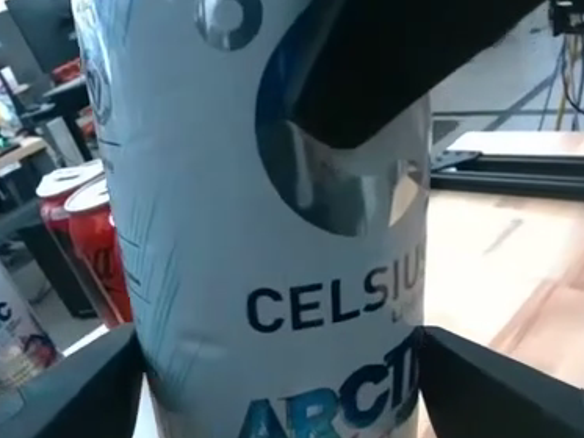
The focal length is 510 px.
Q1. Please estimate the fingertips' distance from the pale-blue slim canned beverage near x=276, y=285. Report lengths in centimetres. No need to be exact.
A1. 3

